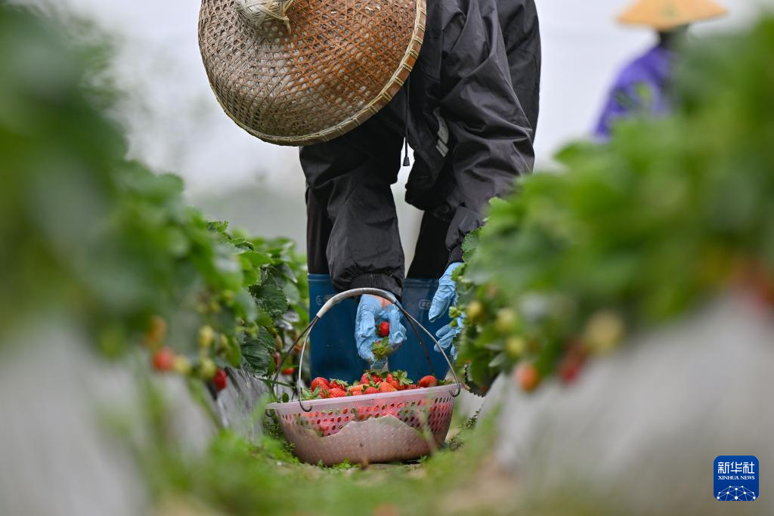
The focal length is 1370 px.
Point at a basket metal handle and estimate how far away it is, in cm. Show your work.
Pixel: (356, 294)
Edges: (307, 329), (433, 335)
Apparent span = sqrt((433 - 307)^2 + (335 - 329)^2) = 126 px
True span: about 23.8 cm
Depth = focal length * true span / apparent span = 1370 * 23.8 / 126 = 258.8 cm
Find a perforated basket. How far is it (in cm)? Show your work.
Pixel: (367, 415)
Edges: (283, 427), (453, 401)
Apparent span = sqrt((453 - 283)^2 + (427 - 401)^2) = 172 px
True span: about 30.2 cm
Depth = focal length * true span / apparent span = 1370 * 30.2 / 172 = 240.5 cm
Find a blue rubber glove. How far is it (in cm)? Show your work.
Pixel: (444, 308)
Edges: (447, 267), (452, 358)
Apparent span = sqrt((452 - 447)^2 + (358 - 267)^2) = 91 px
True span: about 18.1 cm
Depth = focal length * true span / apparent span = 1370 * 18.1 / 91 = 272.5 cm
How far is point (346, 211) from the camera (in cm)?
288.5
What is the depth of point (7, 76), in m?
1.671
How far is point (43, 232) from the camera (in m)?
1.690
